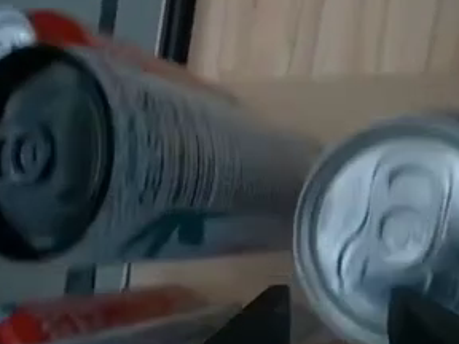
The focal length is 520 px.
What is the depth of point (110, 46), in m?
0.195
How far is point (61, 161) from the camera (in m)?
0.120
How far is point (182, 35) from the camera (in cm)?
46.3
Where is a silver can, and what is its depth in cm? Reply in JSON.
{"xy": [125, 169], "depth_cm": 11.4}
